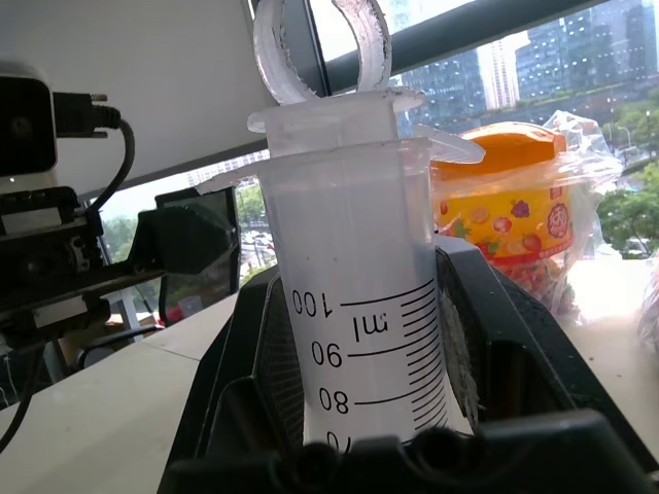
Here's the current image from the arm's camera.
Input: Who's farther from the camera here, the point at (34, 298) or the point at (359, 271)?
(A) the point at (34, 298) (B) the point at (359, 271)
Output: A
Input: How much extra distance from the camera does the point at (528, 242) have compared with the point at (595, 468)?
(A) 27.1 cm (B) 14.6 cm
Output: A
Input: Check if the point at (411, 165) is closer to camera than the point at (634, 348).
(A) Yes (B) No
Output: A
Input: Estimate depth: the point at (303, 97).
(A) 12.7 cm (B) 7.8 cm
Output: B
